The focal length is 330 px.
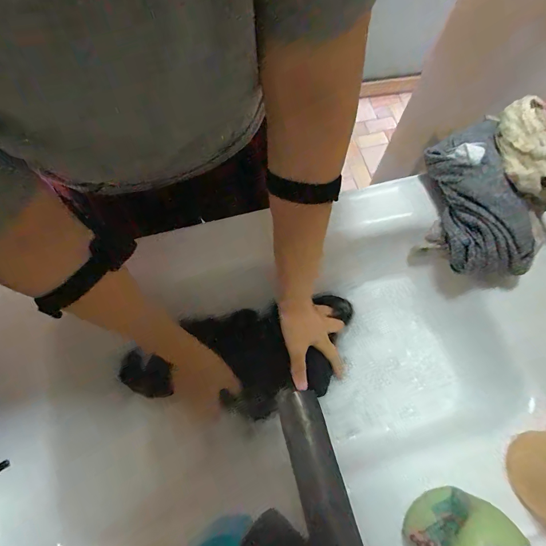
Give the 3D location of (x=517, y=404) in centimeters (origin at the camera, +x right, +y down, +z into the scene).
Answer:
(29.6, 16.0, 40.5)

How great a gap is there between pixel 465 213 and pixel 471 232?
0.089ft

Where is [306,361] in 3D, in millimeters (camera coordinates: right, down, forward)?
(43, 116, 428)

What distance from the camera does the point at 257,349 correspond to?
0.44 meters

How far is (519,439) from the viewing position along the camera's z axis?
0.39 meters

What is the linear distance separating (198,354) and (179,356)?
0.03m

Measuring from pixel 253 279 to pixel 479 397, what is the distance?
334 mm

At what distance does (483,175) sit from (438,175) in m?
0.07

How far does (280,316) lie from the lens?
43.3 cm

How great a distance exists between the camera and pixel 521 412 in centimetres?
39.9

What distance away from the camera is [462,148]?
0.44m

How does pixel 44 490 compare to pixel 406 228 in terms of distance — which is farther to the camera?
pixel 406 228

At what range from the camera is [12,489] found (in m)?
0.36

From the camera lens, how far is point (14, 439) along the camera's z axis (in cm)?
38.0

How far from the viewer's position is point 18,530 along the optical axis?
0.34 m

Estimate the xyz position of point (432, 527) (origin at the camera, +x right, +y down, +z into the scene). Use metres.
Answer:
(0.154, 0.247, 0.321)

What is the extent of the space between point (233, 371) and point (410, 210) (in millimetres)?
368

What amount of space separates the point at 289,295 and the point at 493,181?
283 millimetres

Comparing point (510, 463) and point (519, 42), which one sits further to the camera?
point (519, 42)

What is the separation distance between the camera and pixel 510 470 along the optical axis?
1.250 feet
